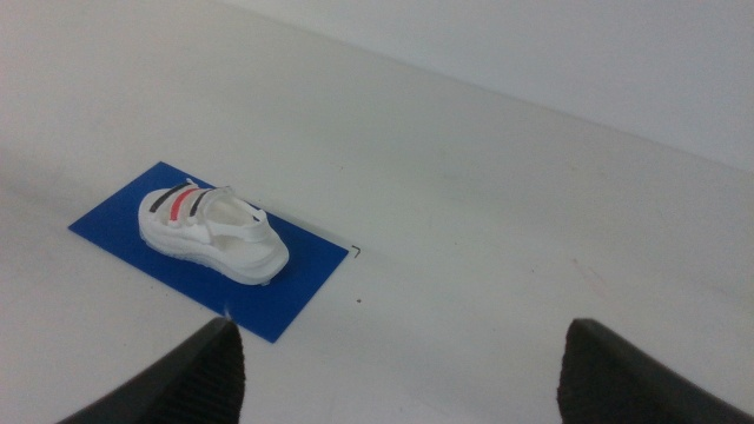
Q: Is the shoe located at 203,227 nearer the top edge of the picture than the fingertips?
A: yes
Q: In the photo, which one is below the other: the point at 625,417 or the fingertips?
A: the point at 625,417
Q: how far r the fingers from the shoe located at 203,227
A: approximately 10.9 inches
